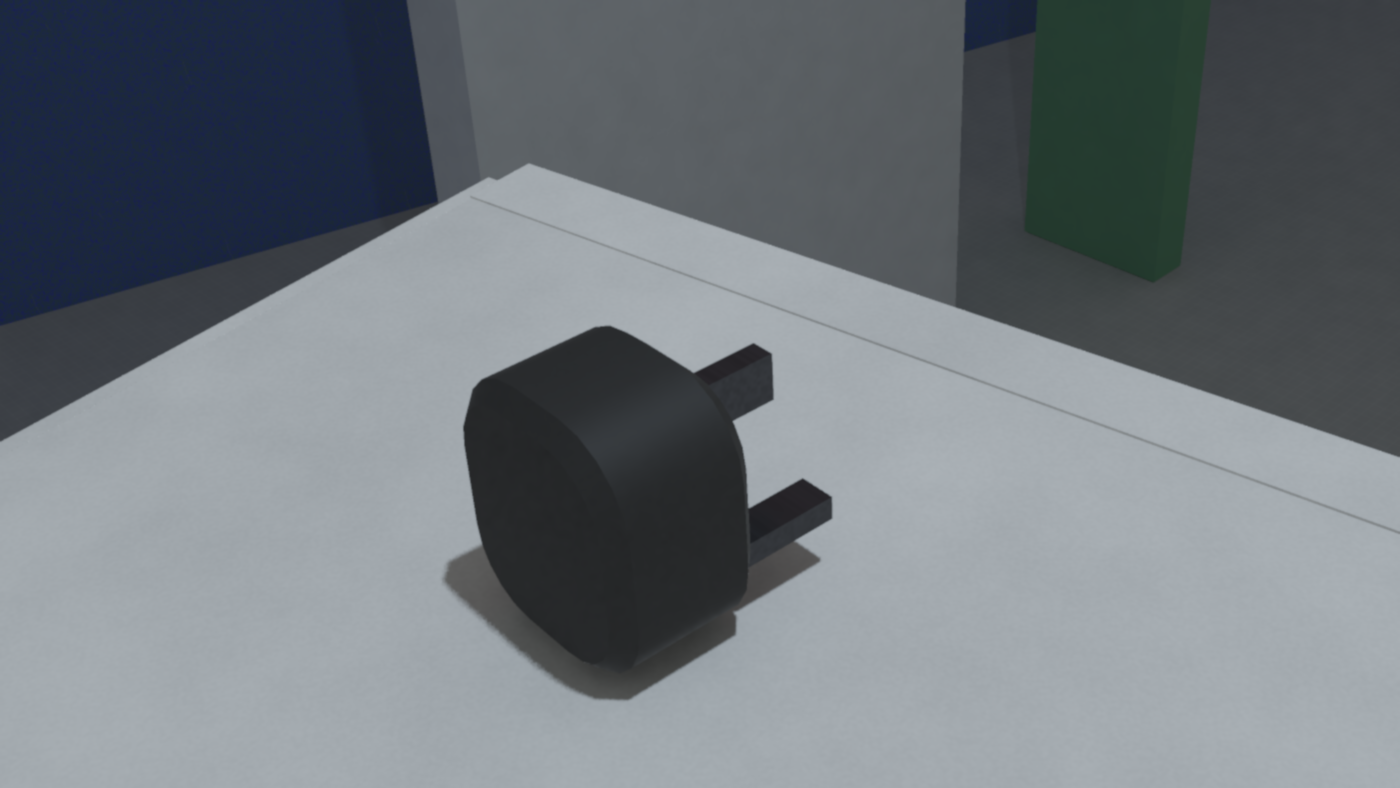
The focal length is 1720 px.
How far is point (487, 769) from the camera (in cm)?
22.5
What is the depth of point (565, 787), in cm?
22.2
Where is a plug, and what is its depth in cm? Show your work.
Location: (624, 491)
Opposite edges: (574, 336), (706, 623)
Size in pixels = √((706 − 574)² + (623 − 336)²) = 316 px
True size ≈ 4.3 cm
Distance = focal length × true size / size in pixels = 1720 × 4.3 / 316 = 23.4 cm
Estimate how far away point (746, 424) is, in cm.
28.7
